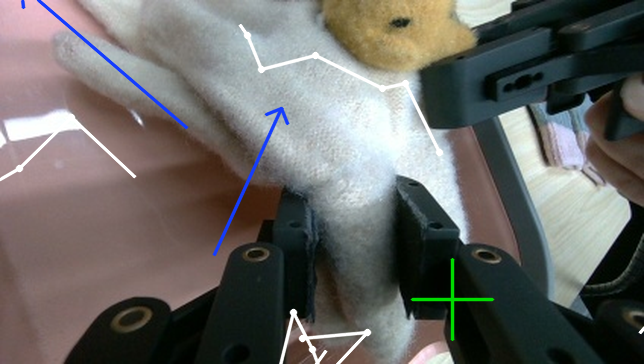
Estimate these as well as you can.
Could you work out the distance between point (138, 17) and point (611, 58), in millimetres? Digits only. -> 149
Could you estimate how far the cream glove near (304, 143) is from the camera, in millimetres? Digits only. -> 86
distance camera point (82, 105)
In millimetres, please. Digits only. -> 137
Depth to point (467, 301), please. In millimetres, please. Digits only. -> 63
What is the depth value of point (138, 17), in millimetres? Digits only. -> 111
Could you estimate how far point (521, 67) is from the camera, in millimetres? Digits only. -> 104
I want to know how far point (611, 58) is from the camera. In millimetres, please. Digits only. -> 96
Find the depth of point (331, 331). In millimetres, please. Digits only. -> 94
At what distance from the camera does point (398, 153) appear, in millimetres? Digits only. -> 102
